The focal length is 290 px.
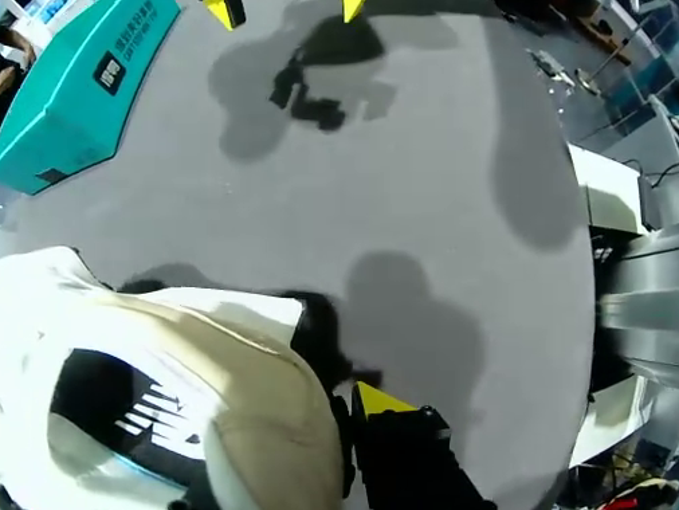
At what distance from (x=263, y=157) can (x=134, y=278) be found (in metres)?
0.194

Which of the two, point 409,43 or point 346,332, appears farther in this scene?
point 409,43

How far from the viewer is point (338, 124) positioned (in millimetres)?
274

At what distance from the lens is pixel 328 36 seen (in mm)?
299

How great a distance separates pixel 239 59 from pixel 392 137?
0.238 meters

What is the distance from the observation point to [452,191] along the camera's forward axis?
0.851 ft

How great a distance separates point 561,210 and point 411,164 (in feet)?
0.622

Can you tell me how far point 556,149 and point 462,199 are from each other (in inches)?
6.92

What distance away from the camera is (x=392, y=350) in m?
0.239

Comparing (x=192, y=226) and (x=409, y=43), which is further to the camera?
(x=409, y=43)

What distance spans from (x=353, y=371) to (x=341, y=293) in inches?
2.78

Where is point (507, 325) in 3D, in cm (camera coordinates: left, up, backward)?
(-16.5, -6.6, -23.7)

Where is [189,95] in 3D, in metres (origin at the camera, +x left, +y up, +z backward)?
(0.194, 0.213, -0.292)

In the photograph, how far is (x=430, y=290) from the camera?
0.246 meters

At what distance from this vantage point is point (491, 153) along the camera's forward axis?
0.265 m

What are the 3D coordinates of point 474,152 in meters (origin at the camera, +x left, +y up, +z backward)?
(-0.142, 0.113, -0.266)

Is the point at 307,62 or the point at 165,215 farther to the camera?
the point at 307,62

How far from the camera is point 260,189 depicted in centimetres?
26.6

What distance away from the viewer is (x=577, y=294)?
23.8 centimetres

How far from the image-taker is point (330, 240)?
25.5 cm

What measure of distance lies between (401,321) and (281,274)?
116 mm
